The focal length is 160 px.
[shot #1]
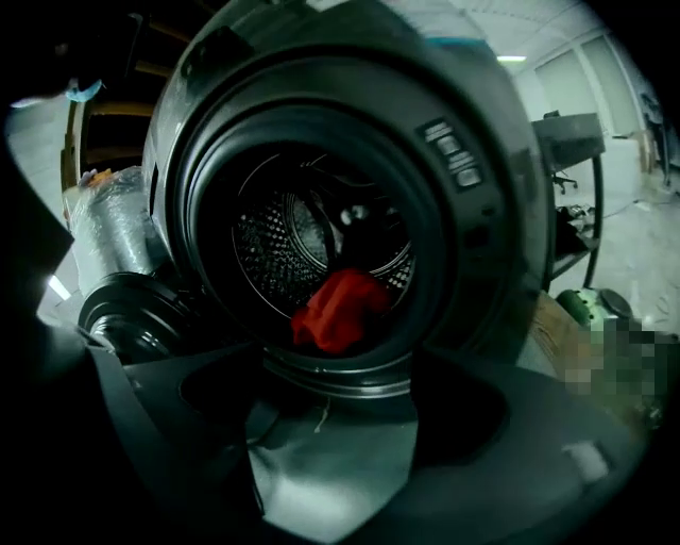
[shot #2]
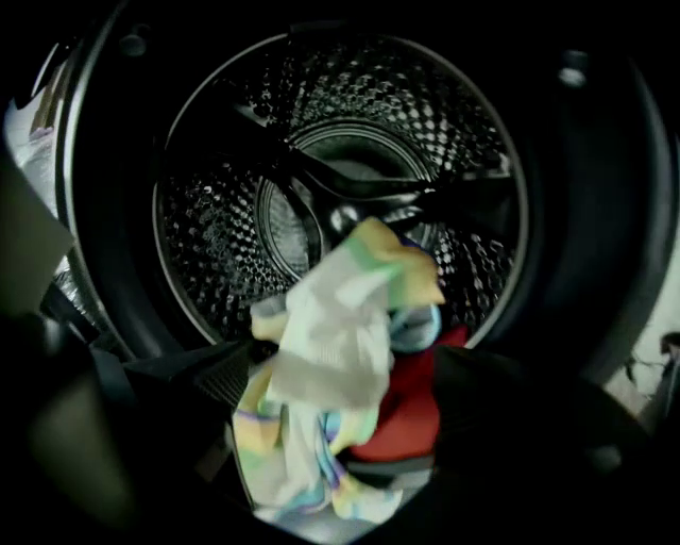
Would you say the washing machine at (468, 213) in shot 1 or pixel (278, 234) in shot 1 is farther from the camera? The farther one is pixel (278, 234) in shot 1.
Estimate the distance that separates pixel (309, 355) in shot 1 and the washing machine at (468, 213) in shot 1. Somewhere around 29.7 cm.
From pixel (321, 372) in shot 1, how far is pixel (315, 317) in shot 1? It's about 11.5 cm.
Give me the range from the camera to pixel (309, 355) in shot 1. Somewhere near 26.2 cm.
